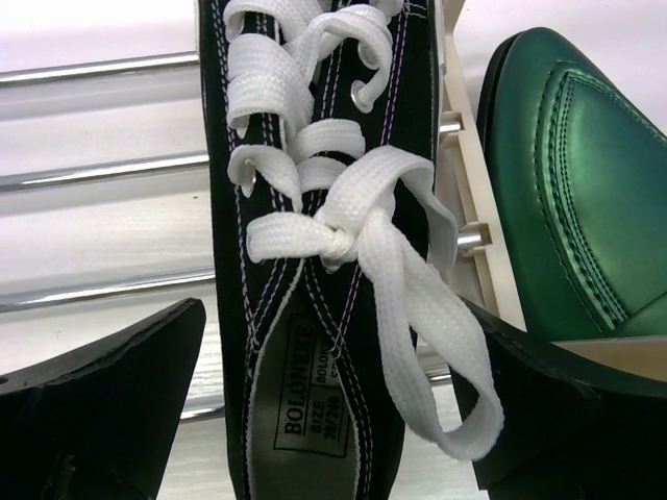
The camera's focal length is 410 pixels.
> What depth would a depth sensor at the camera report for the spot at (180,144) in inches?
8.8 inches
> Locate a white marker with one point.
No white marker in this image
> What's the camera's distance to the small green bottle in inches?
Not in this picture
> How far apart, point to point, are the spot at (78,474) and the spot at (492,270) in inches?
6.3 inches
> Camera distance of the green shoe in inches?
6.8 inches
